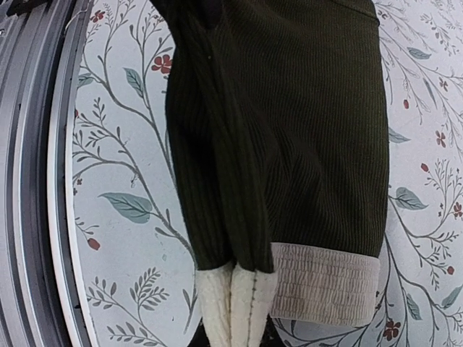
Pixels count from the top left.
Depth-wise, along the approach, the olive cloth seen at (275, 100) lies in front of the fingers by 7.1 cm.
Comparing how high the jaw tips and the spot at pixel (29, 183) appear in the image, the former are lower.
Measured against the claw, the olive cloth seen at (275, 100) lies right.
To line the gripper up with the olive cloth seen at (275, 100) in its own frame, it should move 2.3 cm to the right and 6.7 cm up.
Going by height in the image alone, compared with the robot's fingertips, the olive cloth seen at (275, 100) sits higher.
